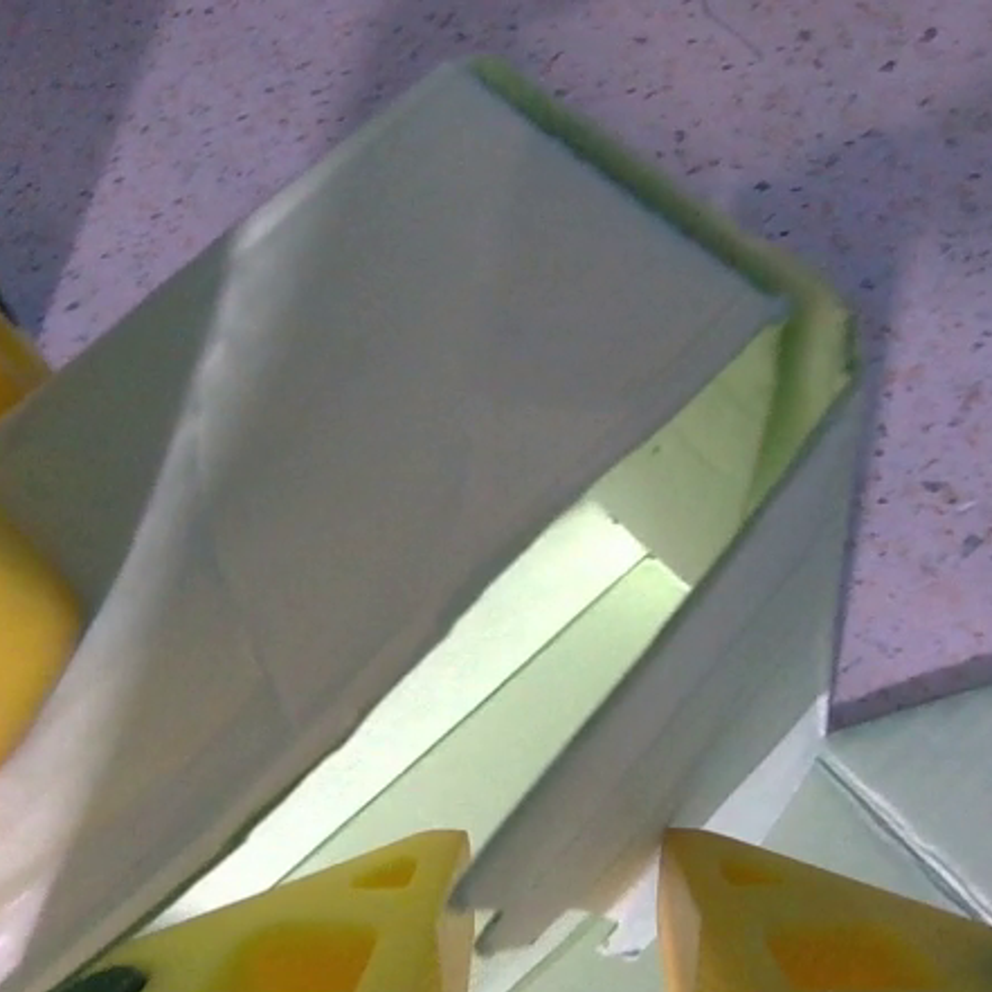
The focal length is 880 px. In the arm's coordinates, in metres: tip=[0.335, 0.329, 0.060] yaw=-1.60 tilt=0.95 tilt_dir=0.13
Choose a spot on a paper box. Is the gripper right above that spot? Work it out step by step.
Paper box: pixel (473, 358)
Spot straight below the gripper: (563, 876)
Error right in the picture ≈ 0.006 m (measured parallel to the ground, though from here the point appears left of the landing spot)
Error up in the picture ≈ 0.026 m
Picture right, in the arm's axes = (cos(yaw), sin(yaw)) = (cos(-1.60), sin(-1.60)) = (-0.029, -1.000)
Picture up, in the arm's axes = (-sin(yaw), cos(yaw)) = (1.000, -0.029)
Move = error right * picture right + error up * picture up = 0.006 * (-0.029, -1.000) + 0.026 * (1.000, -0.029) = (0.026, -0.007) m
Goal = tip + move = (0.335, 0.329) + (0.026, -0.007) = (0.361, 0.322) m
Length of the move = sqrt(0.026^2 + (-0.007)^2) = 0.027 m
Lined up (within 0.02 m)? 0.027 >= 0.02, so no
